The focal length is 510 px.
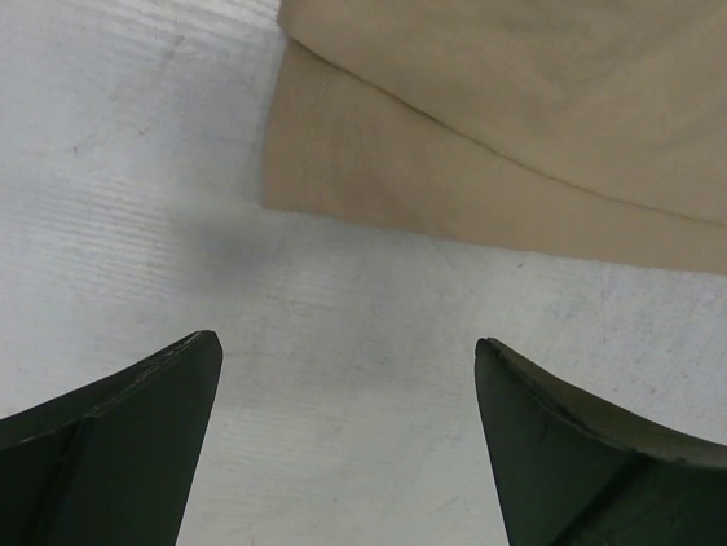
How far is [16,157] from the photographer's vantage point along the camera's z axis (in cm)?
17.1

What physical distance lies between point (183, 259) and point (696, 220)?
0.752 ft

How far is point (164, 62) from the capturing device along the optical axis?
17.0 centimetres

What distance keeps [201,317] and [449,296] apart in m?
0.11

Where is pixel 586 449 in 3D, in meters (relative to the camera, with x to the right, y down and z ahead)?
(0.033, 0.026, 0.074)

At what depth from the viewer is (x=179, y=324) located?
0.671 feet

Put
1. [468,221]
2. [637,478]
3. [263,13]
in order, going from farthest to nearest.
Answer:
[468,221]
[263,13]
[637,478]

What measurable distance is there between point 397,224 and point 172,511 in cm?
13.3

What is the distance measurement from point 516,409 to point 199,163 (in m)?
0.14

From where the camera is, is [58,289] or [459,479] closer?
[58,289]

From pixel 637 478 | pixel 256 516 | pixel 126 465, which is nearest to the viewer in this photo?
pixel 637 478

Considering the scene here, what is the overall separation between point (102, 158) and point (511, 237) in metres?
0.16

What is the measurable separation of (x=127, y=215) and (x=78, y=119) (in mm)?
35

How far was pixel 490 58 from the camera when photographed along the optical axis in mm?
191

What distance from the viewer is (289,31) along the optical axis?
17.4 cm

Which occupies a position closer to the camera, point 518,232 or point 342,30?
point 342,30

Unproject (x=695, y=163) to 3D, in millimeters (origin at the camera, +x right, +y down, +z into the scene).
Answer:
(147, -48, 225)

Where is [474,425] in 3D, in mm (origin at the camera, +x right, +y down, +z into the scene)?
(56, 77, 255)

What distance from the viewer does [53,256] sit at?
7.29 inches

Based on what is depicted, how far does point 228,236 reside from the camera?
7.70 inches

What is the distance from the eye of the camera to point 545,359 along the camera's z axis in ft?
0.82

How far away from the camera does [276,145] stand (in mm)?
187
